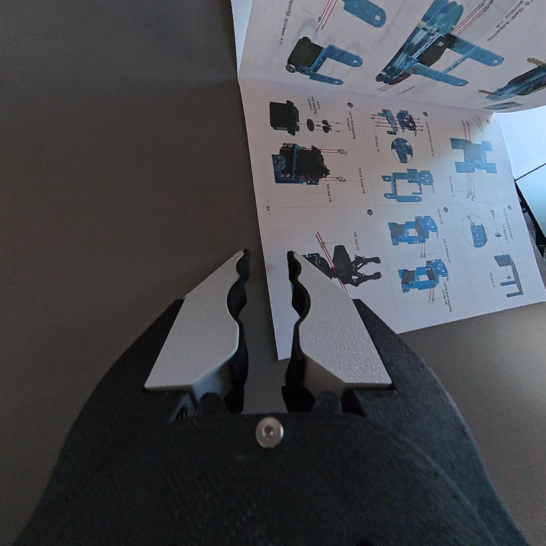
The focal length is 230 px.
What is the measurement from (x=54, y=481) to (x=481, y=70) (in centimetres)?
32.1

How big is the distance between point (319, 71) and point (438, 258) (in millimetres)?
180

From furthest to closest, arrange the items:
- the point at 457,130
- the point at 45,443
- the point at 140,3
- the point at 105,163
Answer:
the point at 457,130
the point at 140,3
the point at 105,163
the point at 45,443

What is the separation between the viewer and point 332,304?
9.1cm

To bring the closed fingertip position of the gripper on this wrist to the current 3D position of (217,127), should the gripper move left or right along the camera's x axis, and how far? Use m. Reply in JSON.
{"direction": "left", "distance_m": 0.038}

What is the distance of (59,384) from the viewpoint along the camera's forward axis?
11.8 centimetres

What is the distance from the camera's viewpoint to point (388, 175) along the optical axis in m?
0.20

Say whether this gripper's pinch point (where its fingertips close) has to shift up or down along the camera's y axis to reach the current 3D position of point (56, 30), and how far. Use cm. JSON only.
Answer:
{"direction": "up", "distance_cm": 14.0}

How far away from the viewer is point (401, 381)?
0.06 m

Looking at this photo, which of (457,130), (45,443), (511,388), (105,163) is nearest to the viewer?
(45,443)

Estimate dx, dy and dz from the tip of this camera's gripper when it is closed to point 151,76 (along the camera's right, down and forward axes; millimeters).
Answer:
(-82, -121, 4)

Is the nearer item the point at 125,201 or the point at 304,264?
the point at 304,264

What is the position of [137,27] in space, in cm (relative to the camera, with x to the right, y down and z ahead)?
(-9.4, -17.1, 16.0)

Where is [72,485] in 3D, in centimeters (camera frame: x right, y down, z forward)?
(-4.0, 4.2, 4.6)

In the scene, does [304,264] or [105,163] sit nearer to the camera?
[304,264]

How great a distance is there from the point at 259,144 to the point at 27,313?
0.17m

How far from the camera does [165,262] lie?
0.14 m

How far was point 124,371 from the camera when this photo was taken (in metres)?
0.07

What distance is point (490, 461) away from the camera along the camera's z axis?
18.0 centimetres

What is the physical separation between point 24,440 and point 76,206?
12.2 cm

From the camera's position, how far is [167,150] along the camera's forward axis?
15.2 centimetres

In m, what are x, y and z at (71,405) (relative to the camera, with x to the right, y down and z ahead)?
(-0.104, 0.068, 0.118)

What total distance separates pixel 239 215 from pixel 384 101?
0.594 ft

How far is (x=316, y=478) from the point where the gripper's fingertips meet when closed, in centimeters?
12.2

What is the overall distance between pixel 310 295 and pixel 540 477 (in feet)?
0.91

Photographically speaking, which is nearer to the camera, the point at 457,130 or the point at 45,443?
the point at 45,443

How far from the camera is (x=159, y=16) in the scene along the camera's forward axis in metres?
0.17
